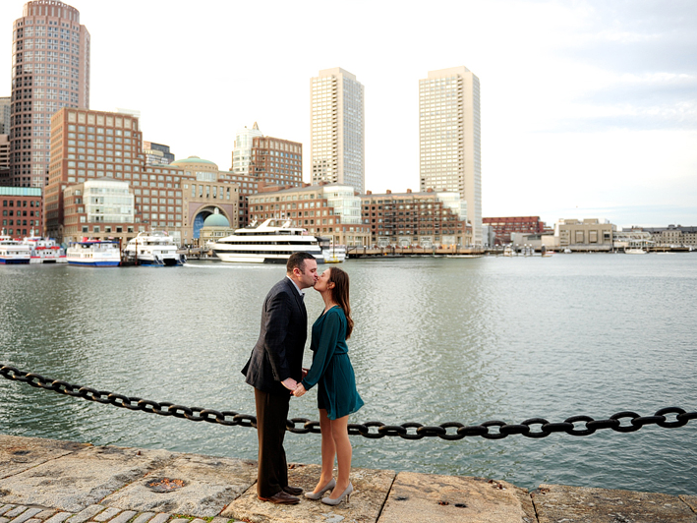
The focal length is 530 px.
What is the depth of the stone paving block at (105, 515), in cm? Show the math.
Endpoints: (95, 521), (117, 508)
True size ≈ 23.7 cm
Apparent size = √((117 − 95)² + (521 − 508)²) = 26 px
Distance = focal length × true size ÷ apparent size = 530 × 23.7 ÷ 26 = 483.1 cm
